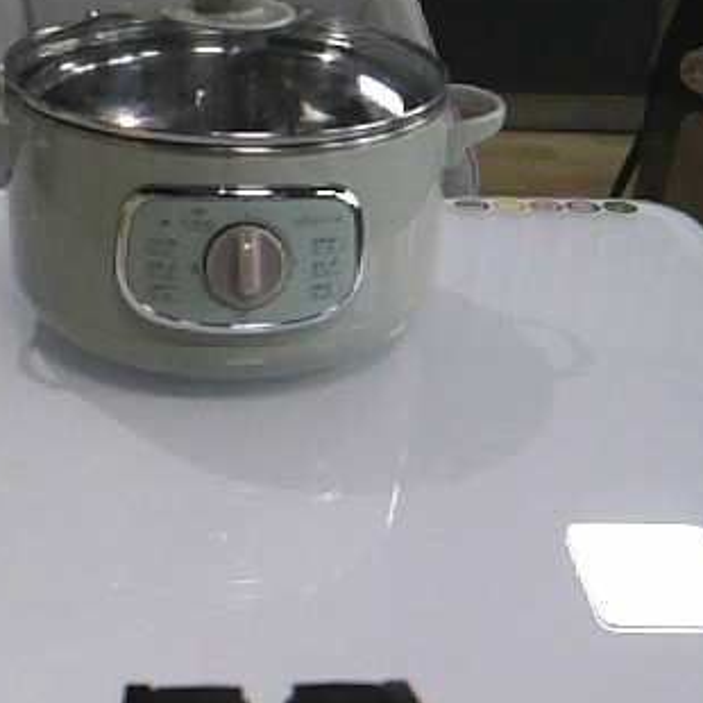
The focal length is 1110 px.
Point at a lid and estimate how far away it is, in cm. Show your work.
Position in the image: (230, 71)
Opposite edges: (12, 49), (425, 49)
Size in pixels = 425 - 12 = 413 px
Real size ≈ 22.8 cm
Distance = focal length × real size / size in pixels = 1110 × 22.8 / 413 = 61.3 cm
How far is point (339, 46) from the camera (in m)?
0.599
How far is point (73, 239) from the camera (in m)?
0.560
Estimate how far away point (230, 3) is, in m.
0.579
